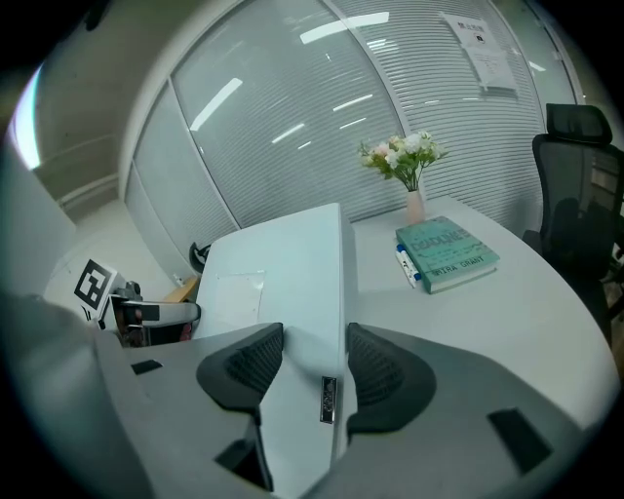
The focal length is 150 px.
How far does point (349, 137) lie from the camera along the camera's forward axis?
0.589 metres

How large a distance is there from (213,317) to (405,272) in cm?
40.8

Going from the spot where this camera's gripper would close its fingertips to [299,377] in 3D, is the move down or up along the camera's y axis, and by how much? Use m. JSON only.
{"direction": "down", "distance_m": 0.044}

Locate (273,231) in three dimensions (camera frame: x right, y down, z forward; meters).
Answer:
(-0.038, -0.020, 0.141)

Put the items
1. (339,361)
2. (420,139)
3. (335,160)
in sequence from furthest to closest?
(335,160)
(420,139)
(339,361)

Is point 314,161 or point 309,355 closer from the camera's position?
point 309,355

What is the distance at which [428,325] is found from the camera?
0.210 m

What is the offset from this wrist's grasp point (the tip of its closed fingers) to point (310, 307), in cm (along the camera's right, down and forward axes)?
(0.5, -1.1, 0.1)

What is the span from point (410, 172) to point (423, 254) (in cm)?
28.2

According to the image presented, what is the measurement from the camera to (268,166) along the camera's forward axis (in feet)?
2.448

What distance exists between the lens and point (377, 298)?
316mm

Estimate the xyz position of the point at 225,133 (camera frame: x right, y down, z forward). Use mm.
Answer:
(-525, -718, 675)

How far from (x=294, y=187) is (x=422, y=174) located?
0.670 meters

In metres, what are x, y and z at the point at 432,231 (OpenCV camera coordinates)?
(0.348, -0.059, 0.360)

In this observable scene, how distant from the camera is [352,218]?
0.795 meters

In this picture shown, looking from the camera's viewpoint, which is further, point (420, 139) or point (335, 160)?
point (335, 160)

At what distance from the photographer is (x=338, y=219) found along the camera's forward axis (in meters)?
0.123

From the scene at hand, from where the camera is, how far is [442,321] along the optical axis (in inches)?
7.93

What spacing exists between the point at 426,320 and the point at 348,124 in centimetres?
79.8

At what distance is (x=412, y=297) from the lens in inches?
10.77

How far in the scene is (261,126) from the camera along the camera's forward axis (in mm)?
631

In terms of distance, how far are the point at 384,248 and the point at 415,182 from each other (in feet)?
0.825

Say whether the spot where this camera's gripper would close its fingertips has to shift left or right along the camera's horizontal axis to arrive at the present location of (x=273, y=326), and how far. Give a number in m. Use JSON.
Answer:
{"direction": "left", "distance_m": 0.020}

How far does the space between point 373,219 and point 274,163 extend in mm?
613

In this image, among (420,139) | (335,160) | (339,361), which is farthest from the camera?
(335,160)

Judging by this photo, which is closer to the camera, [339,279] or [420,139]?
[339,279]

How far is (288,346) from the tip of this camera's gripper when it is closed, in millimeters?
25
